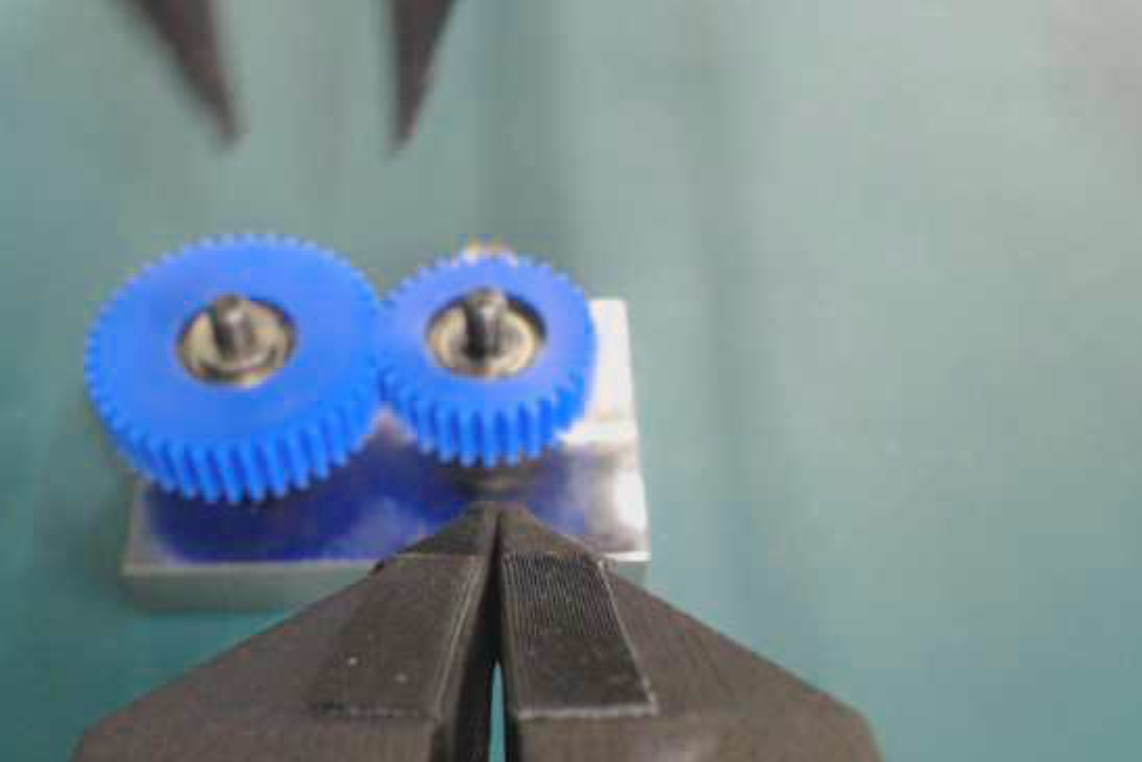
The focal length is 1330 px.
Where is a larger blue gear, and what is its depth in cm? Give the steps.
Pixel: (213, 443)
Endpoints: (86, 369), (376, 369)
Apparent span = 376 - 86 = 290 px
Real span ≈ 7.8 cm
Depth = focal length * real span / apparent span = 1330 * 7.8 / 290 = 35.8 cm
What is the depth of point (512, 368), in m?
0.364
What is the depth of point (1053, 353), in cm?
44.9
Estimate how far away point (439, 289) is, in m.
0.380
